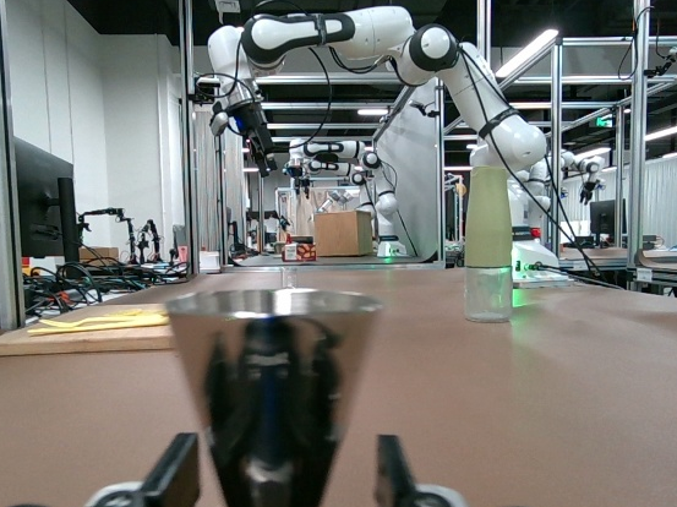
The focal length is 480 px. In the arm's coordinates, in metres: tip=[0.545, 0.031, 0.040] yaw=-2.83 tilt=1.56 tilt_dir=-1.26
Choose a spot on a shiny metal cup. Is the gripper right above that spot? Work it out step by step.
Shiny metal cup: at (273, 393)
Going straight down, the gripper lands: below the picture
Gap right in the picture: about 0.001 m
Gap up in the picture: about -0.054 m, ignoring height (the point only appears above the landing spot because of the viewpoint)
Picture right, in the arm's axes = (cos(yaw), sin(yaw)) = (cos(-2.83), sin(-2.83)) = (-0.952, -0.307)
Picture up, in the arm's axes = (-sin(yaw), cos(yaw)) = (0.307, -0.952)
Move = gap right * picture right + gap up * picture up = 0.001 * (-0.952, -0.307) + (-0.054) * (0.307, -0.952) = (-0.018, 0.051) m
Target = tip + move = (0.545, 0.031) + (-0.018, 0.051) = (0.527, 0.082) m
Distance to move = sqrt((-0.018)^2 + 0.051^2) = 0.054 m
Lined up (within 0.02 m)? 0.054 >= 0.02, so no
